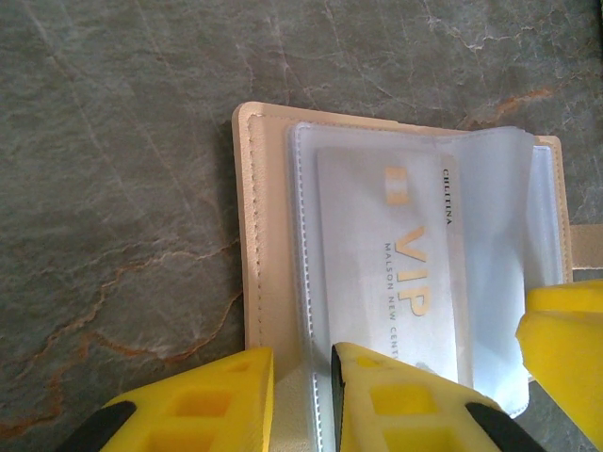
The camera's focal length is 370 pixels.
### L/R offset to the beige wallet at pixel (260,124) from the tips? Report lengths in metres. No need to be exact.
0.01 to the left

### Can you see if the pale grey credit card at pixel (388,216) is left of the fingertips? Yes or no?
no

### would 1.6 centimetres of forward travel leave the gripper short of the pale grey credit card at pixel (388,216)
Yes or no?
yes

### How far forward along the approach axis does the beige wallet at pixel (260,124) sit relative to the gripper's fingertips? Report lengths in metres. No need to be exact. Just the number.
0.03

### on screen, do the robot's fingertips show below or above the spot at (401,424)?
above

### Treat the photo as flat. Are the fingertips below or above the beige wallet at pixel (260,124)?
below

